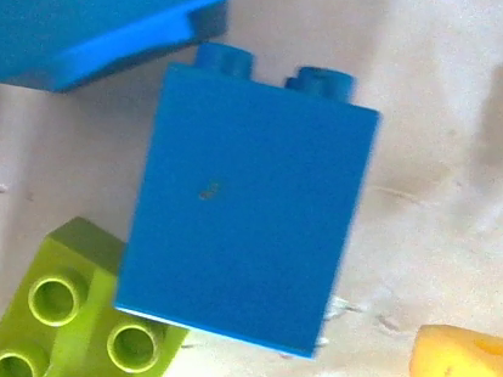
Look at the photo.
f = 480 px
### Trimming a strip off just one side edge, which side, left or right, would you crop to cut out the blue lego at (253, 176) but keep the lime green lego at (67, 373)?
Right

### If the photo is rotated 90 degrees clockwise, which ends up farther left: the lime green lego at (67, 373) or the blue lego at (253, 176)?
The lime green lego

